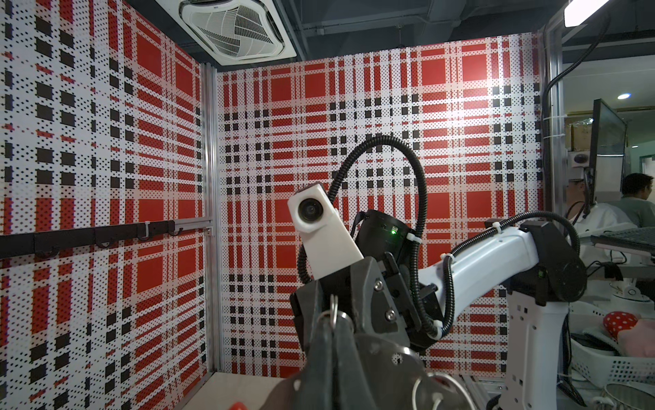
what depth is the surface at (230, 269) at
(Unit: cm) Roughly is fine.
79 cm
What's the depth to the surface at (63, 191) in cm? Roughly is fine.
41 cm
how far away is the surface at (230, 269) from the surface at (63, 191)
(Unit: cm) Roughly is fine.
46 cm
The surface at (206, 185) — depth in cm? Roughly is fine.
77 cm
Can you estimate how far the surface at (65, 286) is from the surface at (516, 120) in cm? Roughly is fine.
110 cm
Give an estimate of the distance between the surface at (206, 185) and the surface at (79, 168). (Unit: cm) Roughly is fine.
34 cm
